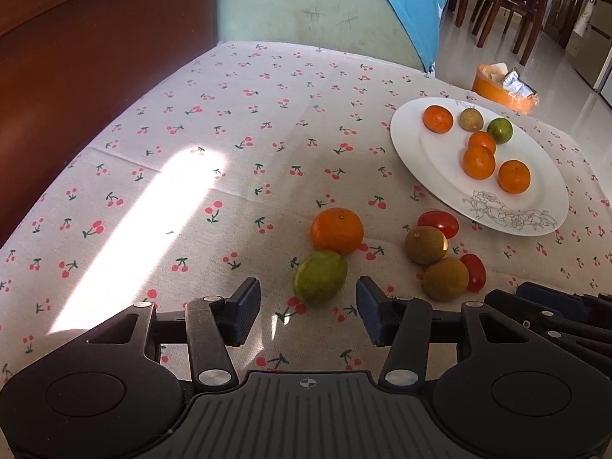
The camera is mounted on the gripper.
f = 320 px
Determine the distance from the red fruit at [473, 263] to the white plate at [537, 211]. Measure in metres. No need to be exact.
0.12 metres.
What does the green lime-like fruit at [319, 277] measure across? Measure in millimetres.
27 millimetres.
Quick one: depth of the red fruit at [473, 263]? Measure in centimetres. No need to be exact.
19 centimetres.
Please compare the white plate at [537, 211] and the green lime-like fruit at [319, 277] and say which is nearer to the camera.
The green lime-like fruit.
